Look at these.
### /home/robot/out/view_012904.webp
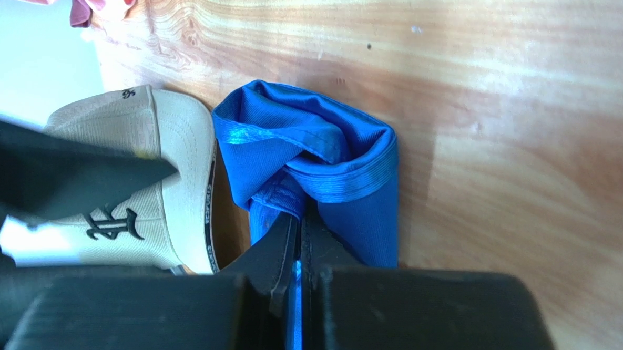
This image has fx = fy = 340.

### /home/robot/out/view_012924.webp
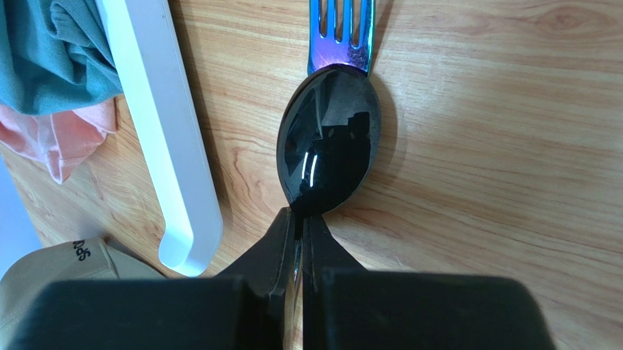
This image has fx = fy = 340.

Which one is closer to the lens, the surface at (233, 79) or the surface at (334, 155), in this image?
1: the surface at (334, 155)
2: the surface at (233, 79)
1
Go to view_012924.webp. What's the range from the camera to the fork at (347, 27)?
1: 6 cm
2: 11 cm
2
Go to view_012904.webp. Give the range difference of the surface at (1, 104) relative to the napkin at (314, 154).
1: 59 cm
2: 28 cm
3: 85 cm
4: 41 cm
4
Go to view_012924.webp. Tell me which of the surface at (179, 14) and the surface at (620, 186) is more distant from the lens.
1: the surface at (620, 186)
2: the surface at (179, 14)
2
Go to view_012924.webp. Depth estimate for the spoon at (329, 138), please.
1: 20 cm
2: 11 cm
2
